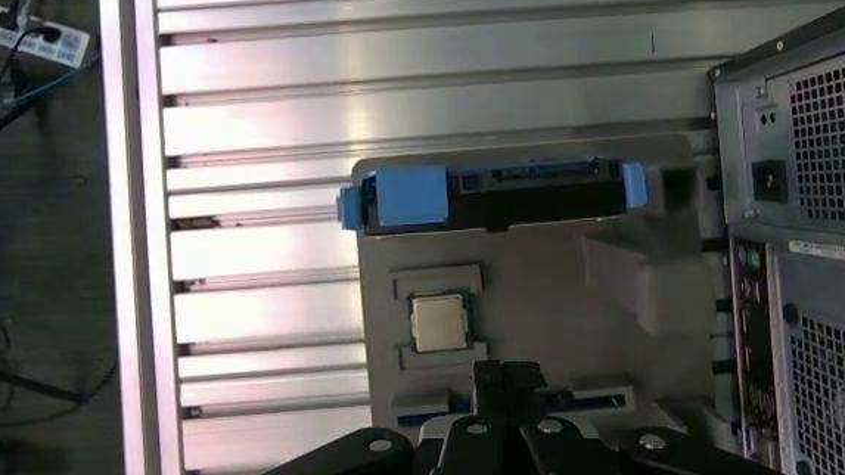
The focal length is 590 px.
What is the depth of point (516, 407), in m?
0.132
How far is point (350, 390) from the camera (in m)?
0.371
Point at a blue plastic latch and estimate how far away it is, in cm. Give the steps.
Pixel: (412, 192)
Edges: (376, 197), (446, 193)
Size in the image = √((446 − 376)² + (197 − 193)²) = 70 px
True size ≈ 2.6 cm
Distance = focal length × true size ÷ size in the image = 590 × 2.6 ÷ 70 = 21.9 cm
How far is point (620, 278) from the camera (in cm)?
28.8
